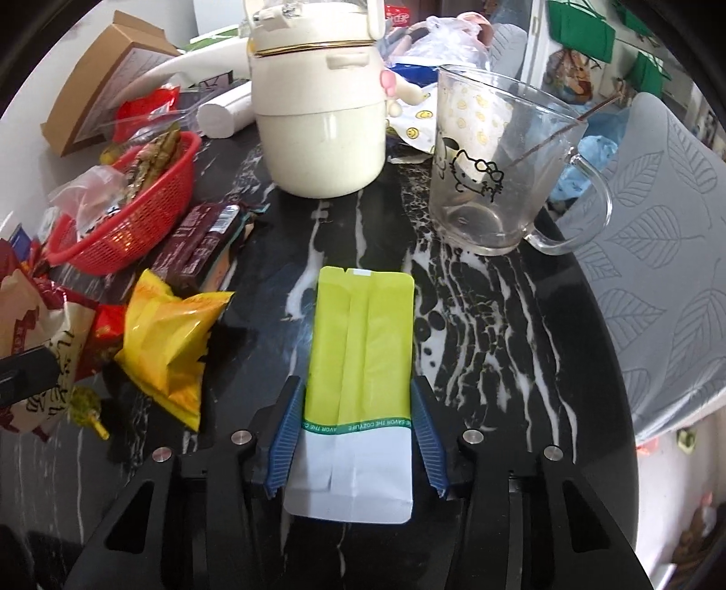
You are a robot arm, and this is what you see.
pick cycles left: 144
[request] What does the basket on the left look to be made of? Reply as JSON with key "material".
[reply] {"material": "plastic"}
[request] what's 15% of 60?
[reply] 9
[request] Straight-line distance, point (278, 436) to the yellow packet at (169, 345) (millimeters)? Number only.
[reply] 73
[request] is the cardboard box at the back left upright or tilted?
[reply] tilted
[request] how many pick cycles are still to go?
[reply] There are 144 pick cycles left.
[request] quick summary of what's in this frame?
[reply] A two-jawed gripper is positioned around a flat green and white packet on a dark marbled table, with snack packets, a red basket, a white jug-like container and a clear mug around it.
